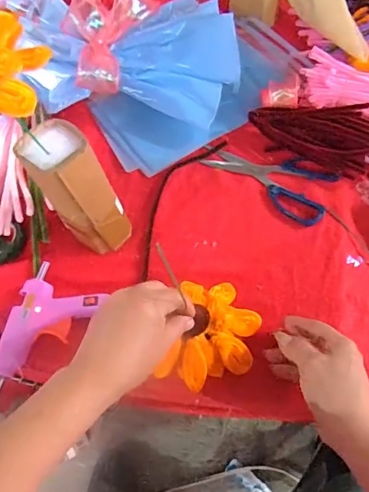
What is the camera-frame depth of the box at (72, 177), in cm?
44.8
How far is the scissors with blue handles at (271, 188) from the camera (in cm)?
54.4
